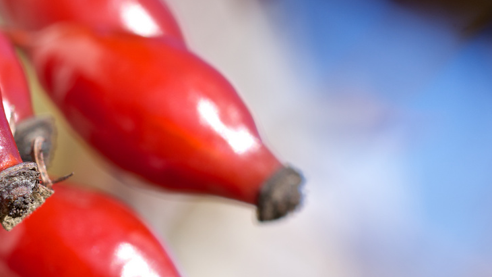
How long is the glossy red fruit at [162, 115] in reality (centimetres)? Round it. -> 2
What's the z-distance of the brown withered tip at [13, 194] from the camera (centimetres)? Round it. -> 7
How far off is the glossy red fruit at [162, 115] from whoever took this picture (centimetres)? Round it. -> 8
